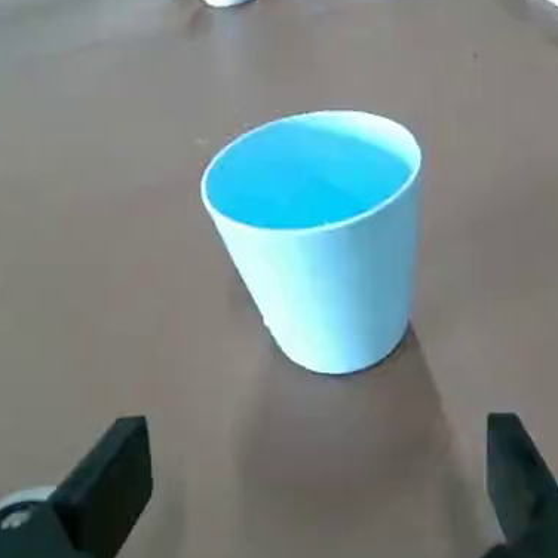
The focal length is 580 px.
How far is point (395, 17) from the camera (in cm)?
55.7
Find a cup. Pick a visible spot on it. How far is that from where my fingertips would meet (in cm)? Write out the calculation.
Where the fingertips would meet: at (323, 420), depth ≈ 15.6 cm
Cup: at (316, 239), depth ≈ 17.6 cm
Ahead = object depth − fingertip depth = 17.6 − 15.6 = 2.0 cm
Right of the fingertips ≈ -0.3 cm
Down from the fingertips ≈ -4.8 cm
Straight-line distance = √(ahead² + right² + down²) = √(2.0² + (-0.3)² + (-4.8)²) = 5.2 cm
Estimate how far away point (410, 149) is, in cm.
20.1
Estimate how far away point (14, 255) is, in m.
0.323
